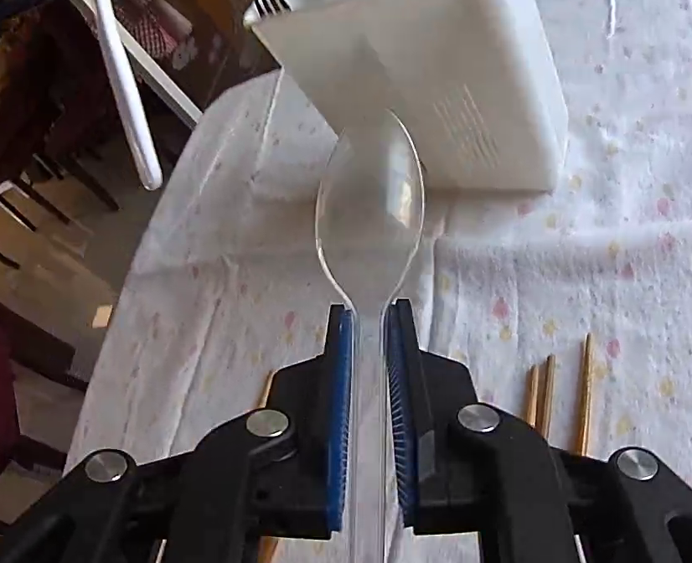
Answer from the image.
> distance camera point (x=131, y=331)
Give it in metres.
0.427 metres.
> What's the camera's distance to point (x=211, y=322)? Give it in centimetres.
37.9 centimetres.
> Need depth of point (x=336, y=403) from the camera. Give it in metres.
0.096 metres.
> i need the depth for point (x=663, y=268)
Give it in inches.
9.0 inches.
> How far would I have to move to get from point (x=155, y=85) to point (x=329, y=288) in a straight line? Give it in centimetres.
101.6 centimetres.
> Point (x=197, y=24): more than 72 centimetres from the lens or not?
Yes.
